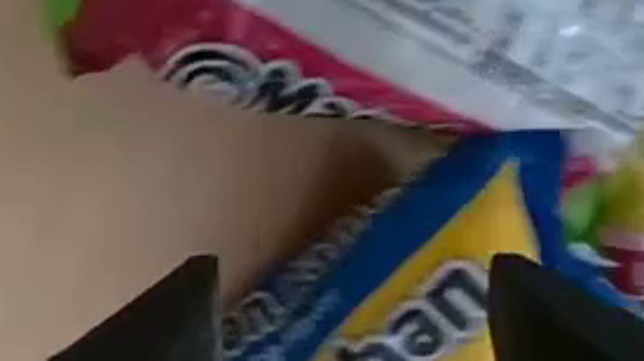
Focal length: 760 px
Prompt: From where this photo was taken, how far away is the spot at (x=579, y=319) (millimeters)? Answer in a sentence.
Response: The camera is separated from the spot at (x=579, y=319) by 84 millimeters.

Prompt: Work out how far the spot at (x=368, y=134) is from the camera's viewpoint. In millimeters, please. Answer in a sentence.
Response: Along the camera's viewing axis, the spot at (x=368, y=134) is 175 millimeters out.

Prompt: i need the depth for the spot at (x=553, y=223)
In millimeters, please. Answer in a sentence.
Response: Along the camera's viewing axis, the spot at (x=553, y=223) is 147 millimeters out.

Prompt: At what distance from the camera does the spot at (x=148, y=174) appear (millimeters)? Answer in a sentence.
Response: The spot at (x=148, y=174) sits 149 millimeters from the camera.

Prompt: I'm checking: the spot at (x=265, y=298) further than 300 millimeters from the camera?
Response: No

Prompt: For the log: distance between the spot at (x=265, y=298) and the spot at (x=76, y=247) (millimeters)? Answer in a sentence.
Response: A straight line from the spot at (x=265, y=298) to the spot at (x=76, y=247) would be 38 millimeters long.

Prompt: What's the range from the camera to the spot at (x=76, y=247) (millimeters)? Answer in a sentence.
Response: The estimated depth of the spot at (x=76, y=247) from the camera is 145 millimeters.

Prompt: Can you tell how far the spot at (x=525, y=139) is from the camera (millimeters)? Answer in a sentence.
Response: Along the camera's viewing axis, the spot at (x=525, y=139) is 137 millimeters out.

